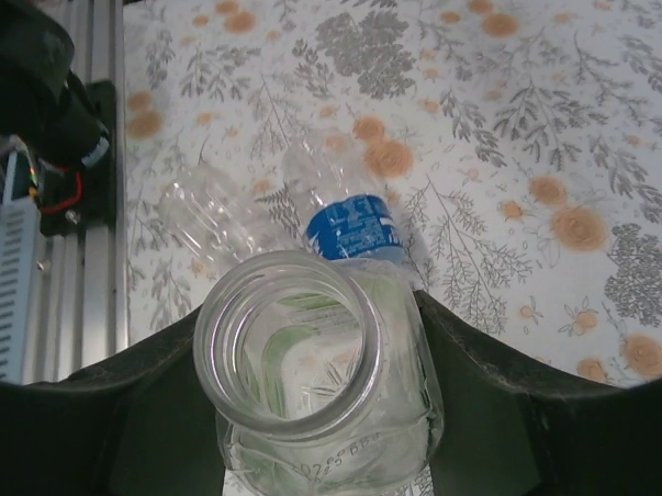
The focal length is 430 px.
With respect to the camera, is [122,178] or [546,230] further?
[122,178]

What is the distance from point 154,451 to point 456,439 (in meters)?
0.060

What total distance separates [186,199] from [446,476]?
0.347 metres

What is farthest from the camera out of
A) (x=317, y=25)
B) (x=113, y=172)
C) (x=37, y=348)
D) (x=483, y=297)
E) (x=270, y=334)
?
(x=317, y=25)

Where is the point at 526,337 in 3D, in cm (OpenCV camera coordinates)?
(14.4, 6.6, 31.7)

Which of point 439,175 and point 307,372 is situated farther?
point 439,175

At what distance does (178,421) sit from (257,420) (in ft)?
0.086

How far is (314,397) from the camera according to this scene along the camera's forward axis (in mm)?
125

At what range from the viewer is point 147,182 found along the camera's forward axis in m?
0.428

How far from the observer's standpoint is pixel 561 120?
40.4 centimetres

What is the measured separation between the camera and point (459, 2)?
499 millimetres

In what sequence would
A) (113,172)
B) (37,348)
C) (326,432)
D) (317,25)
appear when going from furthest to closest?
1. (317,25)
2. (113,172)
3. (37,348)
4. (326,432)

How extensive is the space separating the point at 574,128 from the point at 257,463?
1.351 feet

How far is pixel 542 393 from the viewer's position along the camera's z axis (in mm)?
61

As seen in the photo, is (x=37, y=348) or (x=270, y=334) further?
(x=37, y=348)

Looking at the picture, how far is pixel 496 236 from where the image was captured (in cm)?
35.7

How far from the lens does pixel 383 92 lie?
447mm

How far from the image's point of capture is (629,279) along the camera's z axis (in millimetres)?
328

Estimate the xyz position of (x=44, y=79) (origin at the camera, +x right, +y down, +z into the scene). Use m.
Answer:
(-0.231, -0.136, 0.345)

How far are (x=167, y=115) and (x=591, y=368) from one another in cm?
46.1

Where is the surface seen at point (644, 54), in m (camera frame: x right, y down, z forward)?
(0.318, -0.197, 0.429)

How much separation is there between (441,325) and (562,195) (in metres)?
0.318

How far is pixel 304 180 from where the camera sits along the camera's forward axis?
0.398 m
